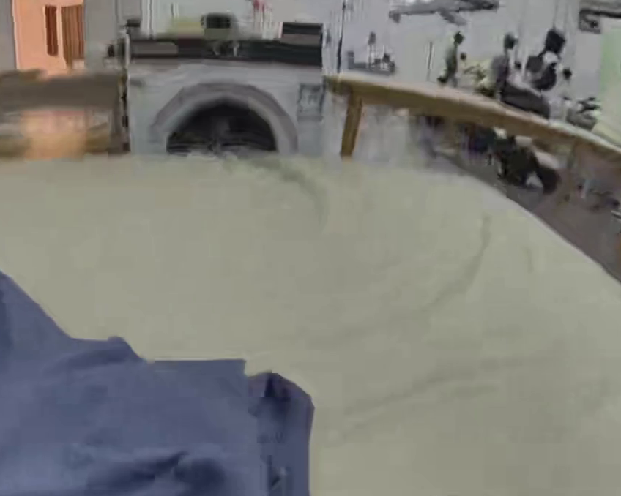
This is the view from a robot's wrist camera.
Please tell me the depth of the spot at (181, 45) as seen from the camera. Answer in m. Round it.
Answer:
1.09 m.
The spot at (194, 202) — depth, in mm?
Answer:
601 mm.
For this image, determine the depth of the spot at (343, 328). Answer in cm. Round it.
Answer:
38 cm.
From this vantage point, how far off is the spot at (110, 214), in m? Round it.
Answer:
0.53 m.
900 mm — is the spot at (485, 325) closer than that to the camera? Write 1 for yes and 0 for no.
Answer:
1
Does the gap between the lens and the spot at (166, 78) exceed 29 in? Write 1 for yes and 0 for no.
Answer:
1
